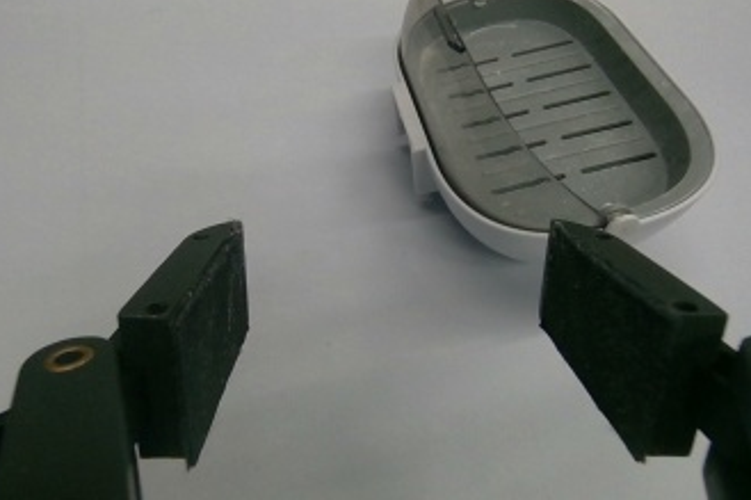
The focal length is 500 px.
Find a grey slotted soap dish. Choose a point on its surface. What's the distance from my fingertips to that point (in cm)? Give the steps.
Where the fingertips would meet: pixel (387, 259), depth ≈ 11.4 cm
Grey slotted soap dish: pixel (558, 131), depth ≈ 18.0 cm
Ahead = object depth - fingertip depth = 18.0 - 11.4 = 6.6 cm
Right of the fingertips ≈ 6.8 cm
Down from the fingertips ≈ -4.2 cm
Distance = √(ahead² + right² + down²) = √(6.6² + 6.8² + (-4.2)²) = 10.4 cm
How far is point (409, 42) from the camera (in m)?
0.181
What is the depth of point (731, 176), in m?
0.226
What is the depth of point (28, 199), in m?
0.185
